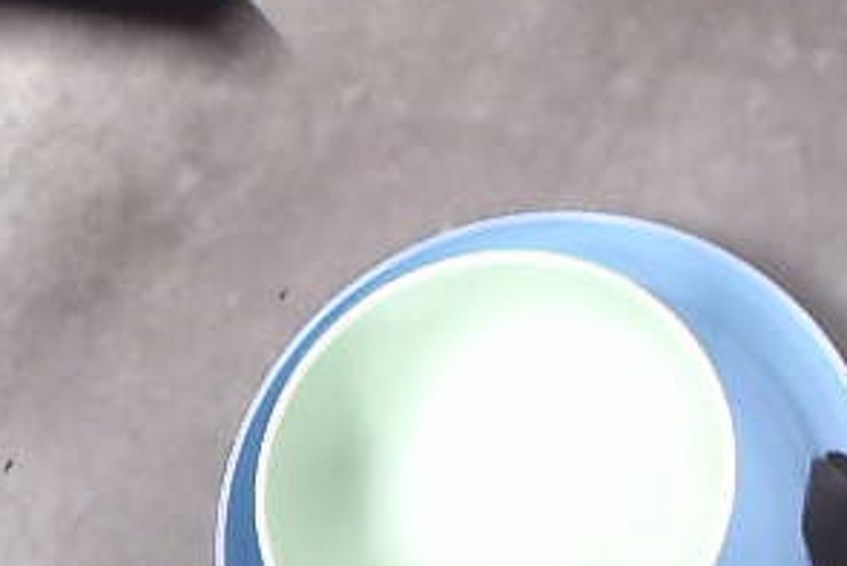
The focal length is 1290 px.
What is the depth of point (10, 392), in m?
0.51
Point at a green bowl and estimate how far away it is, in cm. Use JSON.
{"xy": [495, 466], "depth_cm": 42.0}
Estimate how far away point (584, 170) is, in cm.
48.4
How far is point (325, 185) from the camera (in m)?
0.52
